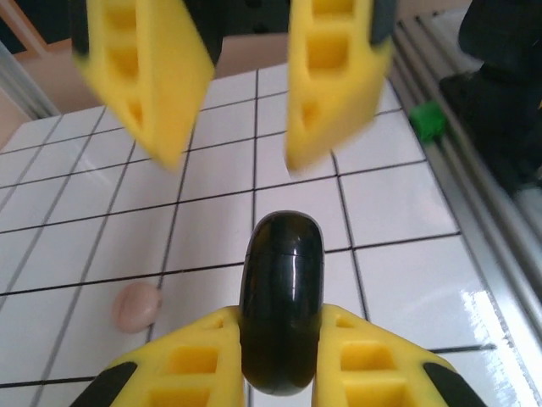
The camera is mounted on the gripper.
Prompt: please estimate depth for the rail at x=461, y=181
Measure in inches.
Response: I'd estimate 13.9 in.

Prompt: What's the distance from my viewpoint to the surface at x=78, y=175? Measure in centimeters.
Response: The surface at x=78, y=175 sits about 51.5 cm away.

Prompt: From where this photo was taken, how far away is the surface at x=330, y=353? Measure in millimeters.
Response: I'd say 67 mm.

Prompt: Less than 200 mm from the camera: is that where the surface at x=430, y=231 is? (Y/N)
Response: N

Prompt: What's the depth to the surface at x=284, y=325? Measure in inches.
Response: Approximately 2.8 in.

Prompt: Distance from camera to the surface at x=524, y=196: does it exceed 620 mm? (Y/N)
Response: N

